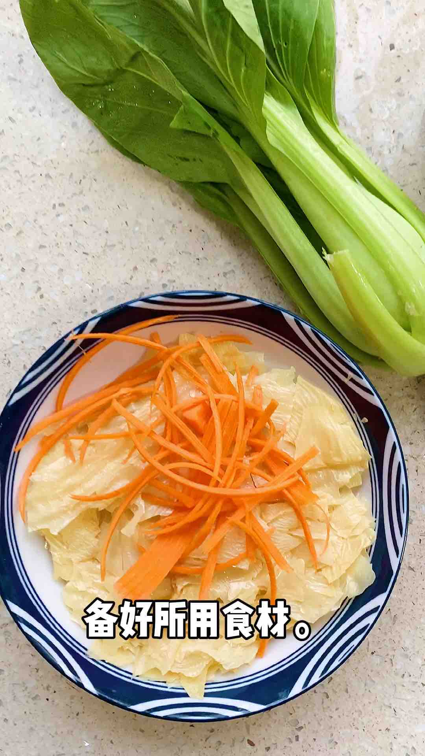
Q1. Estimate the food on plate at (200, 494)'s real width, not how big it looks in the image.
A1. Approximately 17.1 centimeters

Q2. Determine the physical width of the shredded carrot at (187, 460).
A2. Approximately 13.2 centimeters

